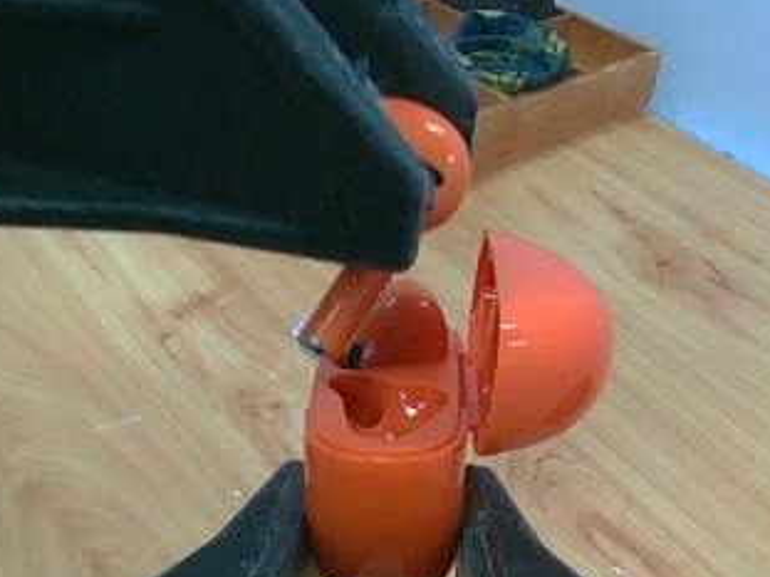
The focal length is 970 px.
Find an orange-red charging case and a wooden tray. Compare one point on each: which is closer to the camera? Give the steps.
Orange-red charging case: at (397, 407), depth ≈ 12.0 cm
Wooden tray: at (612, 78), depth ≈ 71.6 cm
Compare the depths: 12.0 < 71.6
Answer: orange-red charging case
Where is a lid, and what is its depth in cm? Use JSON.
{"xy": [540, 342], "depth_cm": 11.4}
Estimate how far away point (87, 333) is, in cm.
49.5
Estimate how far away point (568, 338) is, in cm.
11.6
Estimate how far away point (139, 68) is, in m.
0.10
